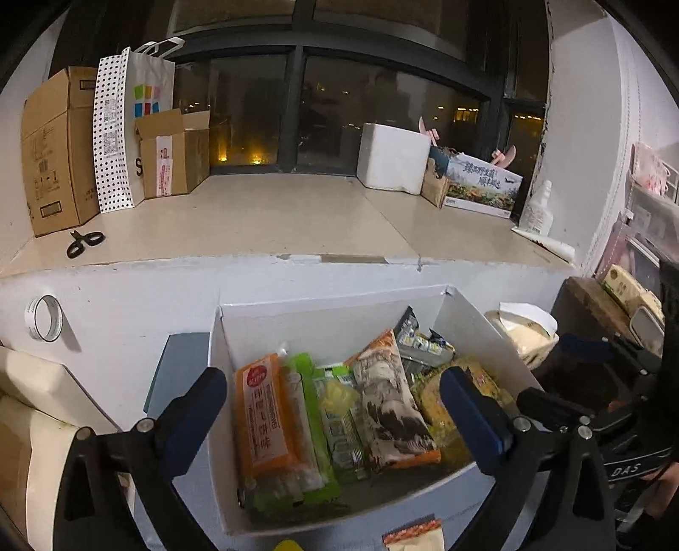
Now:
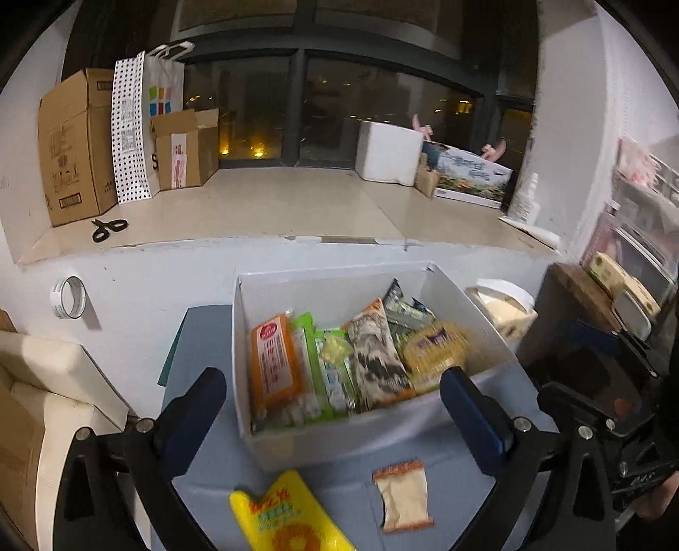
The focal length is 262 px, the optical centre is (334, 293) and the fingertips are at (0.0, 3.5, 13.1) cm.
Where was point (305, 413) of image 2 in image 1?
[304, 485]
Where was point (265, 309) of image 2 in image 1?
[252, 346]
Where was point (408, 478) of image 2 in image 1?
[424, 539]
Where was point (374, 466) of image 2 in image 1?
[385, 529]
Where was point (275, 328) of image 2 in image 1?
[264, 374]
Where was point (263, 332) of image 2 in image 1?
[250, 377]
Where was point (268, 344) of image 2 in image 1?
[257, 394]
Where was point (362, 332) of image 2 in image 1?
[371, 375]
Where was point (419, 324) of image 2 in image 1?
[438, 360]
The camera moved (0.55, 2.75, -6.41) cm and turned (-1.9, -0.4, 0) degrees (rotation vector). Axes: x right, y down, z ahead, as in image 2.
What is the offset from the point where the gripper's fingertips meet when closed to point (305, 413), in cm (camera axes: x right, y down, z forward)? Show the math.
Match in image 1: (304, 485)
Lens distortion: too large to triangulate
Estimated depth ≈ 22.5 cm
Right of the camera ≈ -2.7 cm
Down from the camera ≈ 11.2 cm
From the fingertips = (right, down, depth) - fingertips = (-2.7, 11.2, 22.5) - (0.0, 3.5, 13.1) = (-2.7, 7.7, 9.4) cm
Would closing now pinch that exact spot? no
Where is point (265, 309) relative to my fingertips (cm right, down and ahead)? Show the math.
Match in image 1: (252, 346)
Lens distortion: small
Without the rotation = (252, 346) rotated by (1.9, 0.4, 0) degrees = (254, 337)
Disparity in y = 337 - 309 = 28 px
Pixels from centre = 337 - 293 = 44 px
Depth = (focal length · move down - pixels from centre · move ahead) / disparity = (262 · 2.75 - 44 · (-6.41)) / 28 = (720.5 - (-282.04)) / 28 = 1002.54 / 28 = 35.8 cm
Right of the camera ≈ -9.8 cm
Down from the camera ≈ 2.2 cm
From the fingertips = (right, down, depth) - fingertips = (-9.8, 2.2, 35.8) - (0.0, 3.5, 13.1) = (-9.8, -1.3, 22.7) cm
Would closing now pinch that exact spot? no
